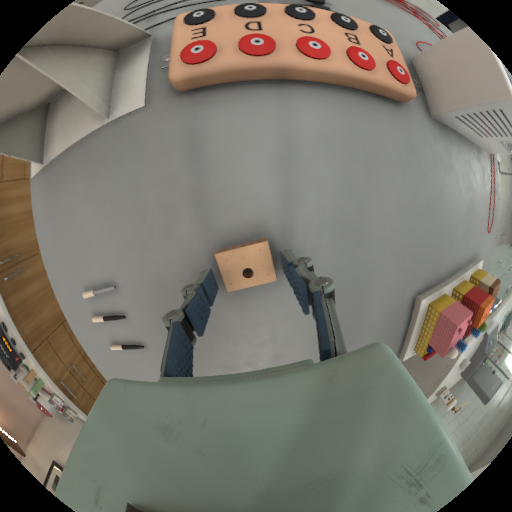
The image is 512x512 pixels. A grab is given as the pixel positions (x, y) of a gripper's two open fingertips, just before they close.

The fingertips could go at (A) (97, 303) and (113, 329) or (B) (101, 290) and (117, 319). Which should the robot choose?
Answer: A

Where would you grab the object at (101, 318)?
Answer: [[101, 303], [115, 329]]

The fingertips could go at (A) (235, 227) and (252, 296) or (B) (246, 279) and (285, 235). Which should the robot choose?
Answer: A

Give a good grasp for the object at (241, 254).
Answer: [[212, 272], [281, 255]]

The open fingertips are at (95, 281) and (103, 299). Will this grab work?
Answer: Yes

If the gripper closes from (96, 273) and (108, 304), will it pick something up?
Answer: Yes

